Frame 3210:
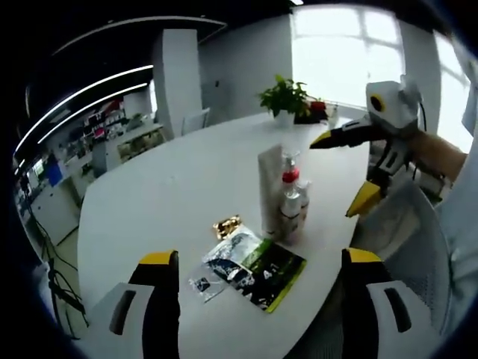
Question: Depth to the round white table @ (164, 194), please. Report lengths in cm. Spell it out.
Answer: forty-five centimetres

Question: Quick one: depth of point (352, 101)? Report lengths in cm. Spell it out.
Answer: one hundred sixty-eight centimetres

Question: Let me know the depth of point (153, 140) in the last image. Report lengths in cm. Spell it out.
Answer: two hundred seventy-nine centimetres

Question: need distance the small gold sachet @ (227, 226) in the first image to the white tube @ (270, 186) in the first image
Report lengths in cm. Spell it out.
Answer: seventeen centimetres

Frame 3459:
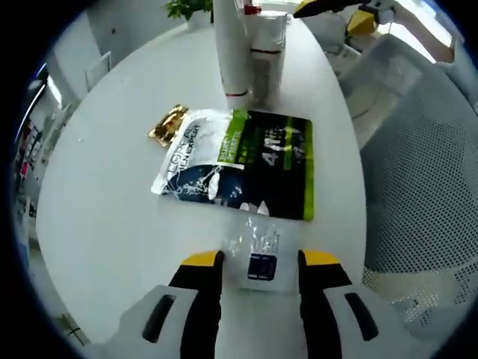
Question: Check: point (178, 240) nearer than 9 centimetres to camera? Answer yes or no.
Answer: no

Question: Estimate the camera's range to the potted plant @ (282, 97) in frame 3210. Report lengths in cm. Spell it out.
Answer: ninety-three centimetres

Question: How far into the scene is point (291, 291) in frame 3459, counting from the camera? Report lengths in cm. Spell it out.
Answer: eleven centimetres

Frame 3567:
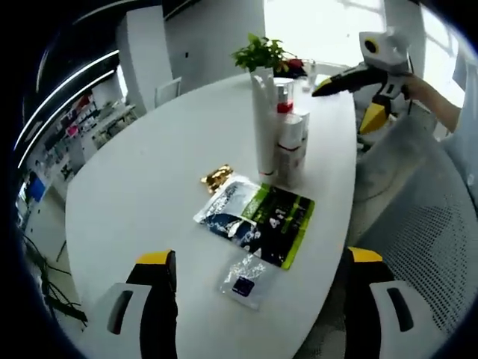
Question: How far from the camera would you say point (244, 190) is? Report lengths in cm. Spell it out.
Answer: twenty-seven centimetres

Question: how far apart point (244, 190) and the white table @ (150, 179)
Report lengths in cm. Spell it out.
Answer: twenty-four centimetres

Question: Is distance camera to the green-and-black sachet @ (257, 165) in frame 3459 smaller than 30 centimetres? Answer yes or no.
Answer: yes

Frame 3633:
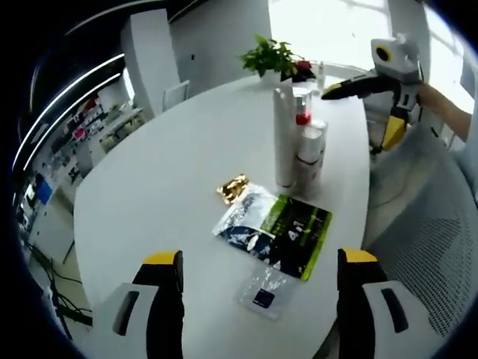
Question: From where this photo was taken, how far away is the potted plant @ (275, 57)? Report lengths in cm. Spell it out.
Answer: seventy-four centimetres

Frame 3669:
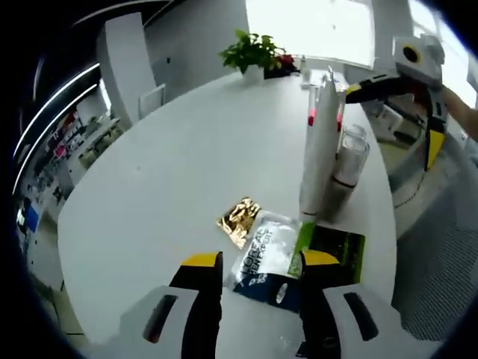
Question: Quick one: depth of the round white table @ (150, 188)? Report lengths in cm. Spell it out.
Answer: thirty centimetres

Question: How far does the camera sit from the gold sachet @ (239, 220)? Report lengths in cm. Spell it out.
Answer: twenty-two centimetres

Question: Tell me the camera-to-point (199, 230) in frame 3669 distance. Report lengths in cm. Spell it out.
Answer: twenty-two centimetres

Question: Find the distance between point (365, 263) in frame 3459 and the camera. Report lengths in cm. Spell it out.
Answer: twelve centimetres

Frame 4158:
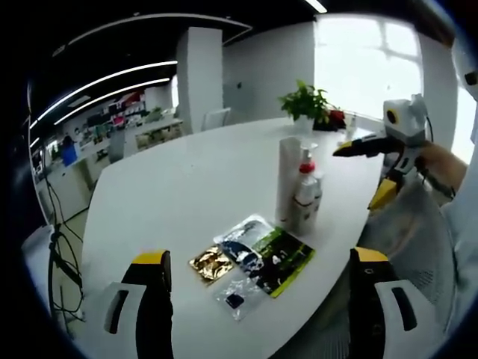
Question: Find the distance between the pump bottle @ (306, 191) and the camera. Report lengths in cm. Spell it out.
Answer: twenty-four centimetres

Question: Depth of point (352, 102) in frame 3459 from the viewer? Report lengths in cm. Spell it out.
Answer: twenty-four centimetres

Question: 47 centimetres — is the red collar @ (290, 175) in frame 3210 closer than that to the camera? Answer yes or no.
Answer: yes

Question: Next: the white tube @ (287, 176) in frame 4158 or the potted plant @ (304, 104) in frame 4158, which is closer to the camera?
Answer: the white tube

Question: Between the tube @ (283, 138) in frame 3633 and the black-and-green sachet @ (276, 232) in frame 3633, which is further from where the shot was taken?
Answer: the black-and-green sachet

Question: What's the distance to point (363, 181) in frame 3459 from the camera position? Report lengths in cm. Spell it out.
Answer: fifteen centimetres

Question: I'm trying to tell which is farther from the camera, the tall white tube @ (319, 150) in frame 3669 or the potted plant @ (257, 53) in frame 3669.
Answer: the potted plant

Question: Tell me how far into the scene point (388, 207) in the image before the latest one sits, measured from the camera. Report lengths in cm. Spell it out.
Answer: nineteen centimetres

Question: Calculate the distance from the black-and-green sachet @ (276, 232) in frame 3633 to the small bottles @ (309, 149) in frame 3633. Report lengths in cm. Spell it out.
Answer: thirteen centimetres

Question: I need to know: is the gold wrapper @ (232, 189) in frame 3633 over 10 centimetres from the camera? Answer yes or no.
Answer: yes

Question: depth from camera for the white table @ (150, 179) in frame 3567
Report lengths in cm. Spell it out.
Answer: thirty-two centimetres

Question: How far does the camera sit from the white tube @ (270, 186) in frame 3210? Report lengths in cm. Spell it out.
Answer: twenty-two centimetres

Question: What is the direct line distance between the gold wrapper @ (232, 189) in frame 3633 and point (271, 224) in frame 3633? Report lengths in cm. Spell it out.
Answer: eleven centimetres

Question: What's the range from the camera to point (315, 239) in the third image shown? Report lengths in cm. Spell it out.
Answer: twenty centimetres

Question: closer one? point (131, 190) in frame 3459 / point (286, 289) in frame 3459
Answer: point (286, 289) in frame 3459

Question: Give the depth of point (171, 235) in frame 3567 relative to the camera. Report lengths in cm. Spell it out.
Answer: twenty-two centimetres

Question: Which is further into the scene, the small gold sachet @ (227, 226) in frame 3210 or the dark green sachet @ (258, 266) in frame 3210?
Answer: the small gold sachet

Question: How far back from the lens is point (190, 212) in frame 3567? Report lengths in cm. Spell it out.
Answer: twenty-five centimetres

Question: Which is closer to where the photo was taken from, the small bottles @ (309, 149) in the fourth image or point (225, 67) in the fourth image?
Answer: the small bottles @ (309, 149) in the fourth image

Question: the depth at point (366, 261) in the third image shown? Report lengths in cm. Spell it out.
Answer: seven centimetres

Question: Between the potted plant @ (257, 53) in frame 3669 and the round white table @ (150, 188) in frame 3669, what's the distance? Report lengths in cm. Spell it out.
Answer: eighty-eight centimetres

